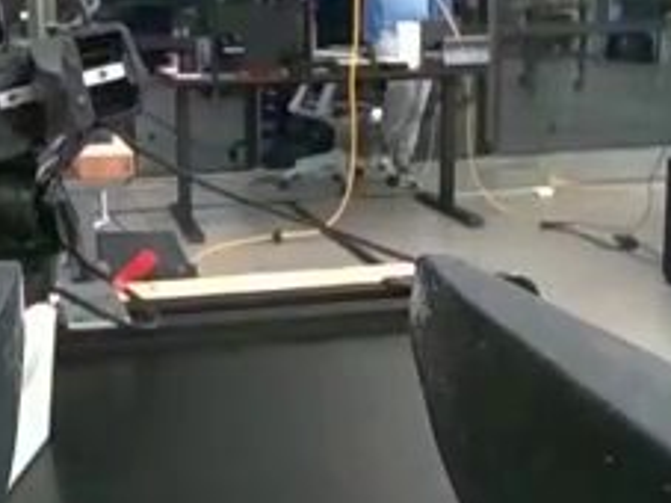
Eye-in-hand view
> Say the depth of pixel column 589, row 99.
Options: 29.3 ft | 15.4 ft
15.4 ft
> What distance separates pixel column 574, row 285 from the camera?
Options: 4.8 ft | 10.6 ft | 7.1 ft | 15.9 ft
10.6 ft
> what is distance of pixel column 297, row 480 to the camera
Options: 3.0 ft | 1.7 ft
1.7 ft
